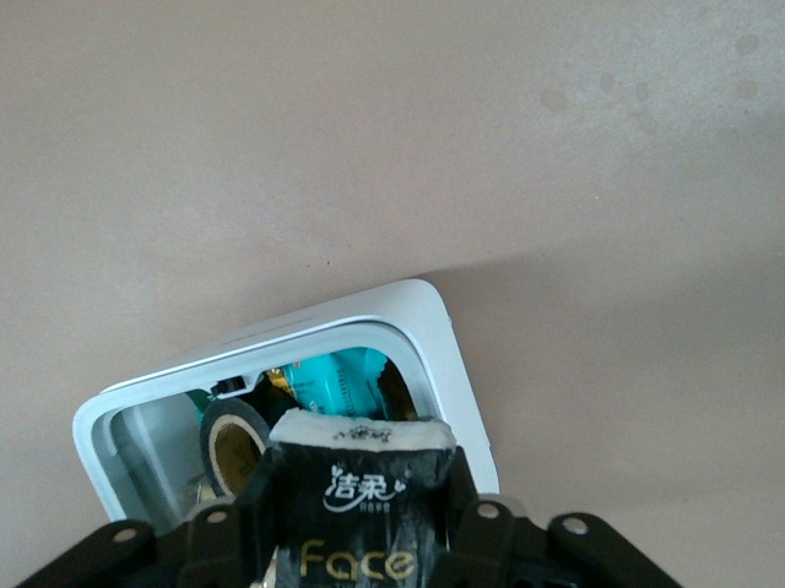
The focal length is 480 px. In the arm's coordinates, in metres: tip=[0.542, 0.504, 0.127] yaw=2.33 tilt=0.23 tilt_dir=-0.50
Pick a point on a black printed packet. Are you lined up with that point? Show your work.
Black printed packet: pixel (358, 483)
Spot straight below the gripper: (364, 468)
Gap right in the image ≈ 0.007 m
Gap up in the image ≈ 0.015 m (measured parallel to the ground, though from here the point appears below the landing spot)
Image right, in the arm's axes = (cos(yaw), sin(yaw)) = (cos(2.33), sin(2.33)) = (-0.688, 0.725)
Image up, in the arm's axes = (-sin(yaw), cos(yaw)) = (-0.725, -0.688)
Move = gap right · image right + gap up · image up = 0.007 · (-0.688, 0.725) + 0.015 · (-0.725, -0.688) = (-0.016, -0.005) m
New position = tip + move = (0.542, 0.504) + (-0.016, -0.005) = (0.526, 0.499) m
Length of the move = √((-0.016)² + (-0.005)²) = 0.017 m
Lined up (within 0.02 m)? 0.017 < 0.02, so yes
